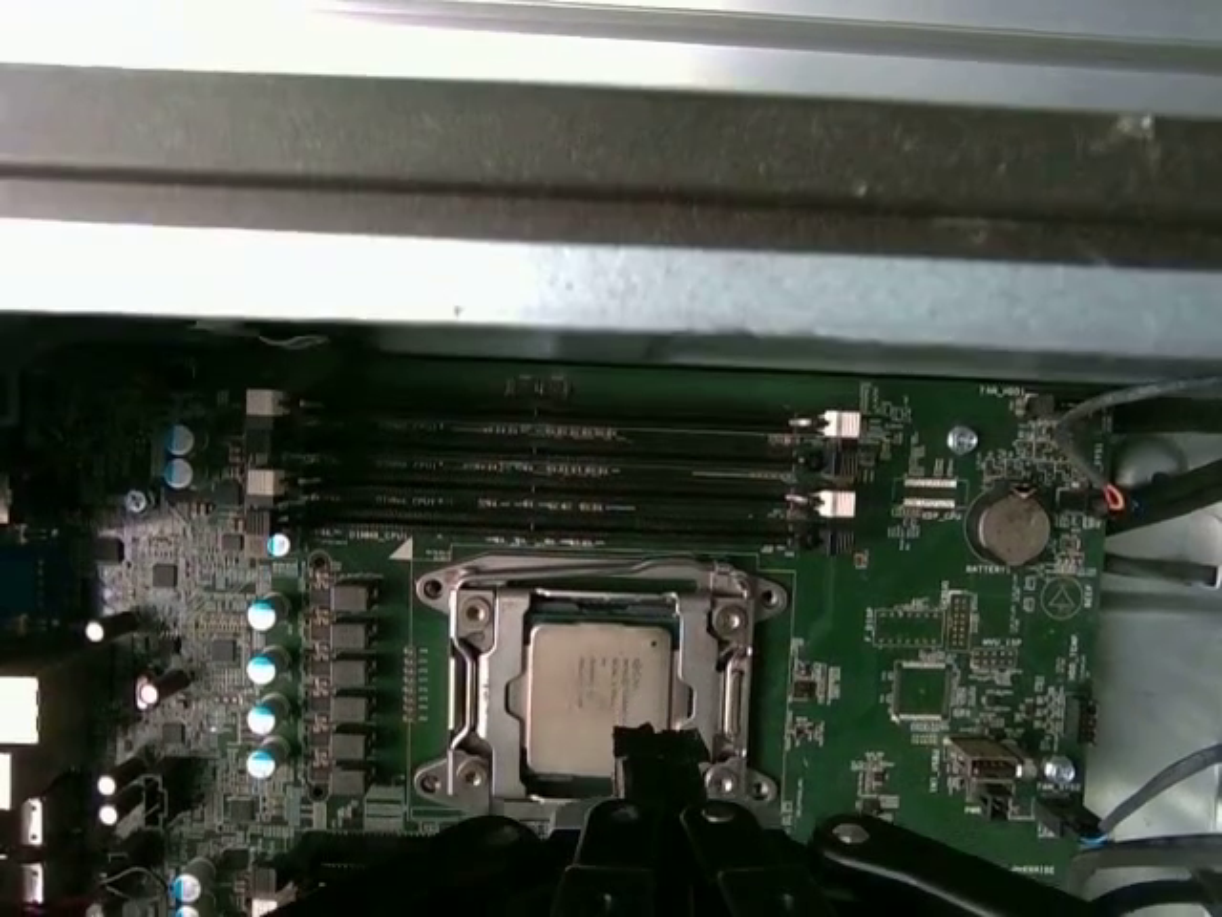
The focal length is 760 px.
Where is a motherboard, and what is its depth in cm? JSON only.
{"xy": [396, 581], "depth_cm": 21.0}
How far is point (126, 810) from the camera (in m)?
0.204
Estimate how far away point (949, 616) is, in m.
0.214
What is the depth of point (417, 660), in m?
0.211
